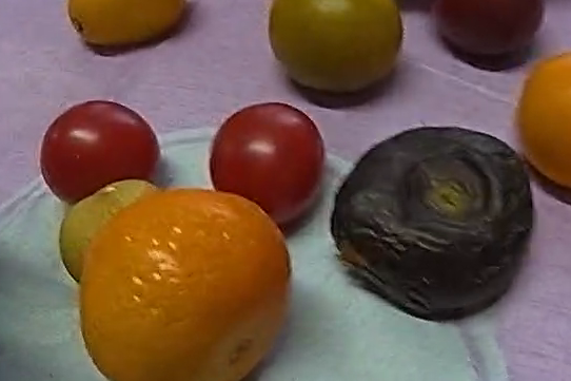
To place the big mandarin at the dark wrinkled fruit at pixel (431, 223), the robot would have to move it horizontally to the right in the image.
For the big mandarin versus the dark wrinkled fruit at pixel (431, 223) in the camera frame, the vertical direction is down.
